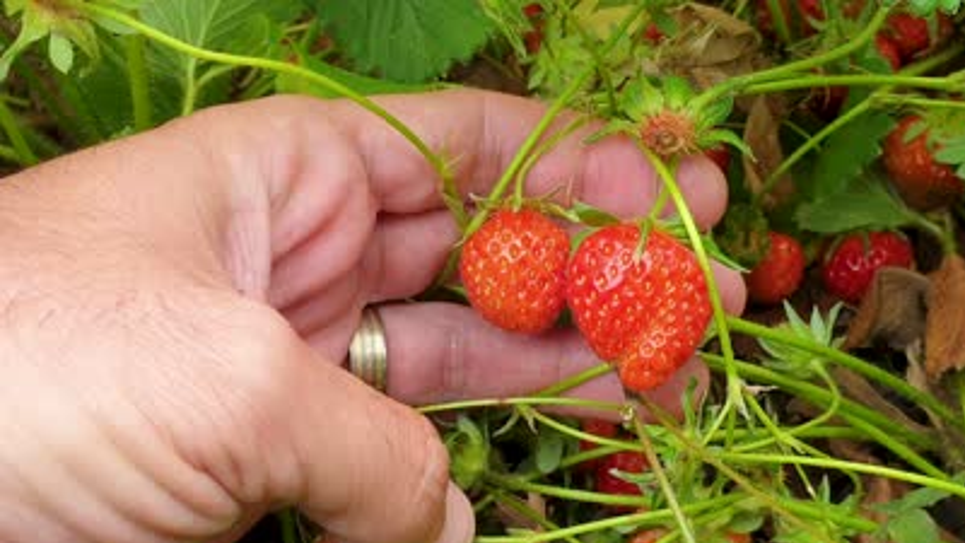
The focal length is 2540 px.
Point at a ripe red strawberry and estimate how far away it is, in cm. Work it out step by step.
Position in the image: (638, 302)
Edge pixels: (606, 228), (669, 377)
Size in the image = sqrt((669 - 606)^2 + (377 - 228)^2) = 162 px
Real size: about 3.7 cm
Depth = focal length * real size / size in the image = 2540 * 3.7 / 162 = 58.0 cm
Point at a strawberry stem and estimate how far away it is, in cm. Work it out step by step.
Position in the image: (708, 276)
Edge pixels: (652, 153), (739, 404)
Size in the image = sqrt((739 - 652)^2 + (404 - 153)^2) = 266 px
Real size: about 6.0 cm
Depth = focal length * real size / size in the image = 2540 * 6.0 / 266 = 57.3 cm
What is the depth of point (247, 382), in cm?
51.5
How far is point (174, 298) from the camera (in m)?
0.527
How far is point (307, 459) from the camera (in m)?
0.533
